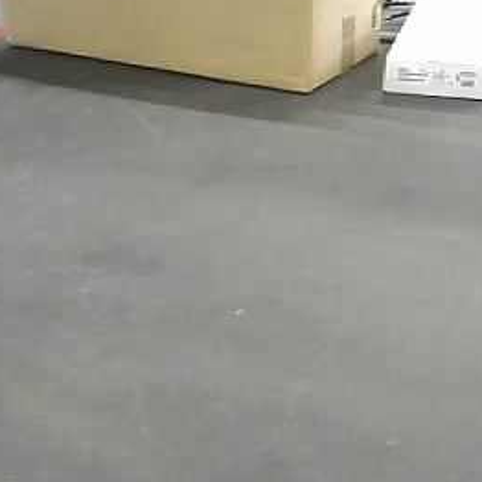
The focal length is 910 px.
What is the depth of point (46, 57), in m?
1.214
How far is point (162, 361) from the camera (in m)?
0.600
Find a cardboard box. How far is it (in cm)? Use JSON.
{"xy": [262, 13], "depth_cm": 109.3}
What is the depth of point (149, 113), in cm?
103.9
